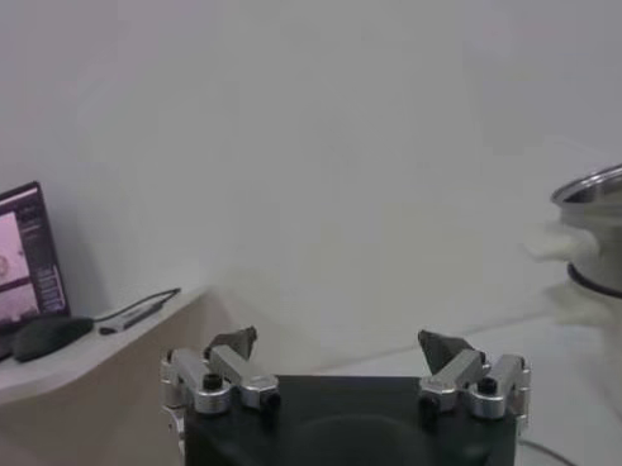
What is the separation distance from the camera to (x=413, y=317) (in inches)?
27.23

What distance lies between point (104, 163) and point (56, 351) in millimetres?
357

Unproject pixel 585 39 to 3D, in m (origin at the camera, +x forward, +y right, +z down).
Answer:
(0.593, 0.402, -0.282)

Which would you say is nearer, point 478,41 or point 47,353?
point 47,353

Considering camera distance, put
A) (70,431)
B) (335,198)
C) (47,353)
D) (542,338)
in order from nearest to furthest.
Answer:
(47,353), (542,338), (335,198), (70,431)

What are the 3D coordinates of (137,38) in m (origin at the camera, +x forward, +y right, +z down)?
(0.709, -0.293, -0.328)

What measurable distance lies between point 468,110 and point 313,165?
0.837 ft

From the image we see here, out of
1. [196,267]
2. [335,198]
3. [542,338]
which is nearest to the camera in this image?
[542,338]

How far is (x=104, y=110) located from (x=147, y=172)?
132mm

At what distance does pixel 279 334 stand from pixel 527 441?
1.421 feet

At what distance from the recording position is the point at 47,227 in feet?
2.384

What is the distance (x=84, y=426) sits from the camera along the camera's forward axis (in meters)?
0.836

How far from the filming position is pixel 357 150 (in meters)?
0.670

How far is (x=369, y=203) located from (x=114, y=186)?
17.89 inches

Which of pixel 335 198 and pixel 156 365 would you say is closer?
pixel 335 198

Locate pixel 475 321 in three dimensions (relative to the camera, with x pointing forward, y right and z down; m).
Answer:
(0.674, 0.271, 0.144)

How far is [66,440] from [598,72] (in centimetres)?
115.5

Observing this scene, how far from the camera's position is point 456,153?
645mm

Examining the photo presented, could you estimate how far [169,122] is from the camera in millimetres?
719

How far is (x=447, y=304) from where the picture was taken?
679 mm

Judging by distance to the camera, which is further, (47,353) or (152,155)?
(152,155)

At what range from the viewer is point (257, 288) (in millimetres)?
732

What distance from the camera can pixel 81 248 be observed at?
78.3 centimetres
